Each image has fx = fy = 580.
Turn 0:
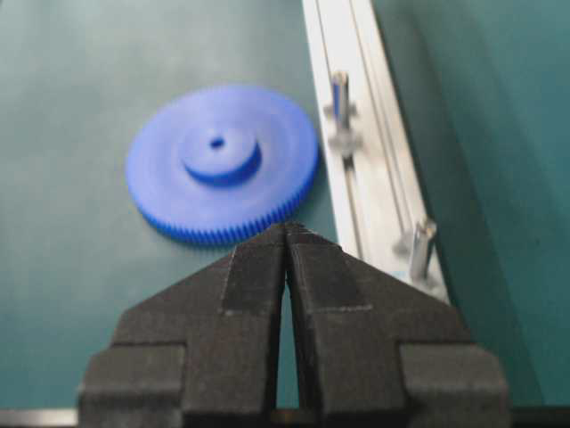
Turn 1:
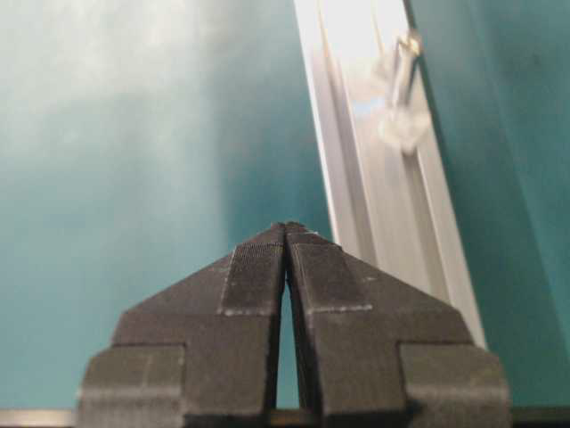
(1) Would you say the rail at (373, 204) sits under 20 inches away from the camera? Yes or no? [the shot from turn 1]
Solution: yes
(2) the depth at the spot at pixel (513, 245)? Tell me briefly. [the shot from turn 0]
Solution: The camera is 15.2 inches from the spot at pixel (513, 245).
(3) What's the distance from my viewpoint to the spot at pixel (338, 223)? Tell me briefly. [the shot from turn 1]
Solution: 11.6 inches or so.
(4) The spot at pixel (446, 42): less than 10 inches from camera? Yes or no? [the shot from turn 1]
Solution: no
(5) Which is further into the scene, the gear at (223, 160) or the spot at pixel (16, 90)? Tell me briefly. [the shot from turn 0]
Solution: I think the spot at pixel (16, 90).
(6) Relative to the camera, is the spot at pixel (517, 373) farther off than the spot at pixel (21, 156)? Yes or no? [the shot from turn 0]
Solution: no
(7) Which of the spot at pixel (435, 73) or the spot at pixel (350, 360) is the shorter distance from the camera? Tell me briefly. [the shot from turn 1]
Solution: That's the spot at pixel (350, 360).
